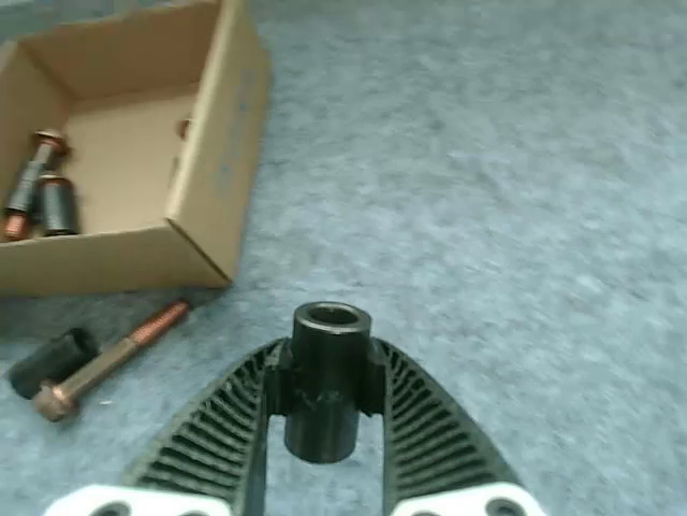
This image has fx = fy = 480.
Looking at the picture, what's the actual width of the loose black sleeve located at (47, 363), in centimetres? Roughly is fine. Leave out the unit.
2
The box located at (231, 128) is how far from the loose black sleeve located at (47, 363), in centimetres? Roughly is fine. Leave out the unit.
14
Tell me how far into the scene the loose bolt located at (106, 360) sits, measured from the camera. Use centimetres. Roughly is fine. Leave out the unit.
22
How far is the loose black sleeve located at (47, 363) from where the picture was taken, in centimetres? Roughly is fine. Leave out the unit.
22
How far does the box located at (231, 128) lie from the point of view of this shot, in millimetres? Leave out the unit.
238
